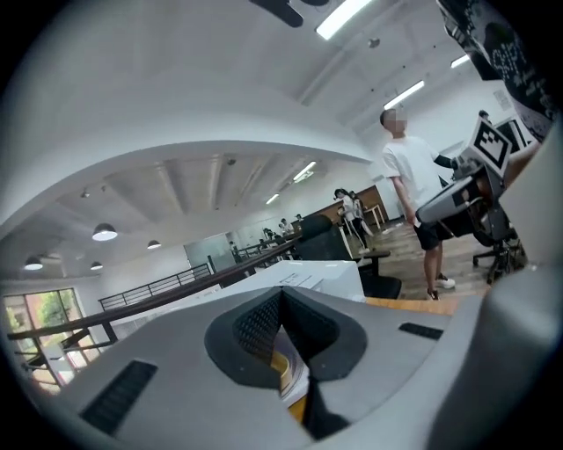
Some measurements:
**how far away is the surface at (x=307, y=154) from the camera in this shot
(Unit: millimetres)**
2015 millimetres.

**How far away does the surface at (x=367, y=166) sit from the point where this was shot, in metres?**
3.477 metres.

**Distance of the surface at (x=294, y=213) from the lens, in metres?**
5.062 metres.

